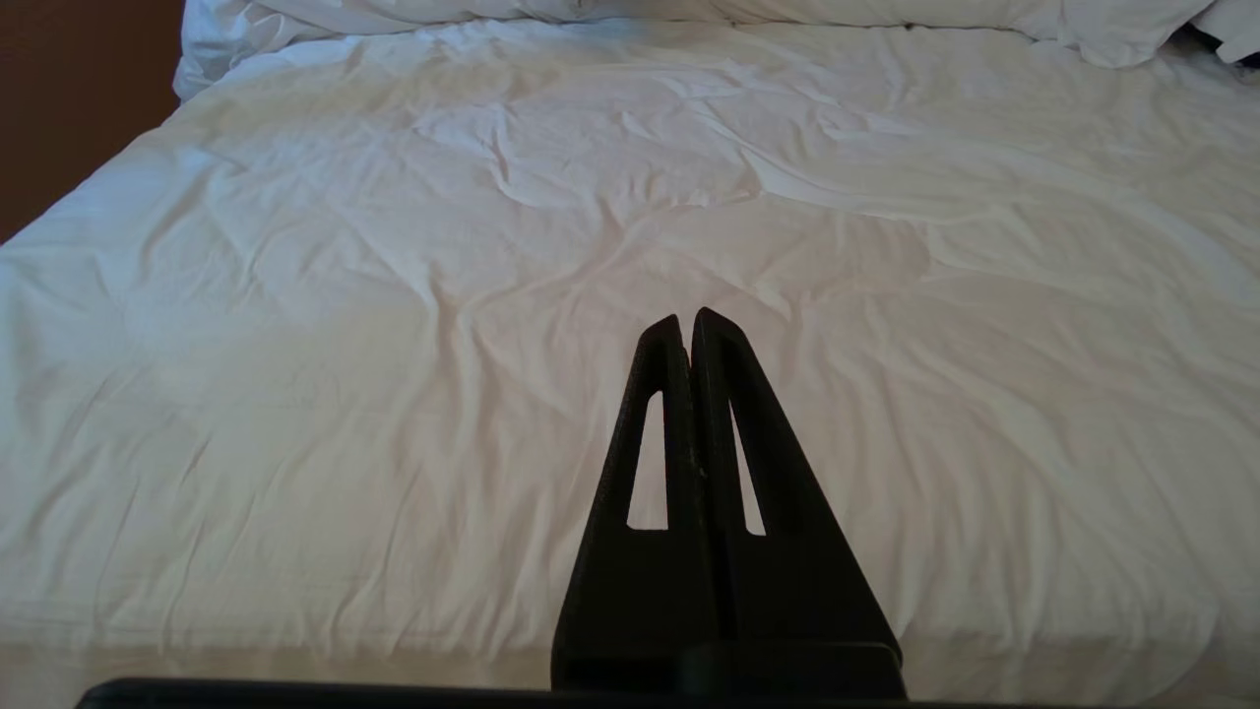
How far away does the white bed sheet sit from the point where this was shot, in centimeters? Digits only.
51.3
